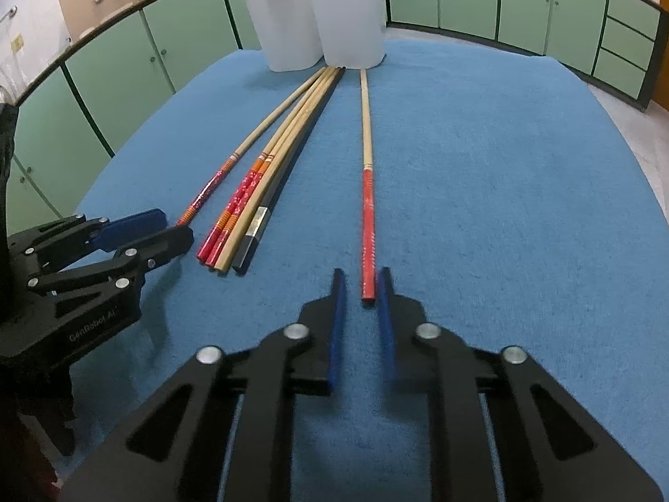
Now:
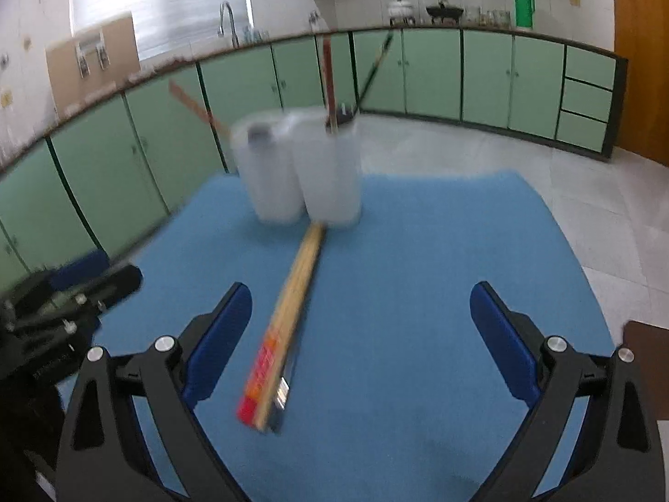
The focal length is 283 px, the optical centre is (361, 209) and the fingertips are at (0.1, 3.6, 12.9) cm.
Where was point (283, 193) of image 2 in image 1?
[298, 37]
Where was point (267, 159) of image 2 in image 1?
out of view
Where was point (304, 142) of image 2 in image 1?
out of view
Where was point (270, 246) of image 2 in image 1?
[281, 89]
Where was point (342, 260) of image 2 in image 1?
[357, 92]
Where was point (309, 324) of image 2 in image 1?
[310, 147]
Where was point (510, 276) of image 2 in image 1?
[547, 125]
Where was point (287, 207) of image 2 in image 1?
[302, 52]
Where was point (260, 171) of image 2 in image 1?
[274, 13]
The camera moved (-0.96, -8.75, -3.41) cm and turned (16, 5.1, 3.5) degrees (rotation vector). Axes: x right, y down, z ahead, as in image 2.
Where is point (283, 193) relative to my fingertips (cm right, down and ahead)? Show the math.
In image 1: (298, 37)
Lens distortion: too large to triangulate
Depth by eye ≈ 32.8 cm
Right of the camera ≈ -9.4 cm
Down from the camera ≈ -1.9 cm
Offset = (right, down, depth) − fingertips = (-9.4, -1.9, 32.8) − (0.1, 3.6, 12.9) = (-9.5, -5.5, 19.9) cm
If I closed now, would that point be between the fingertips? no
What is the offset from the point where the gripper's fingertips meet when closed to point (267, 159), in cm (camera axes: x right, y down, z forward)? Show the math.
In image 1: out of view, so can't triangulate
Depth by eye ≈ 29.4 cm
Right of the camera ≈ -10.4 cm
Down from the camera ≈ -5.5 cm
Offset = (right, down, depth) − fingertips = (-10.4, -5.5, 29.4) − (0.1, 3.6, 12.9) = (-10.5, -9.1, 16.5) cm
If I closed now, would that point be between the fingertips? no
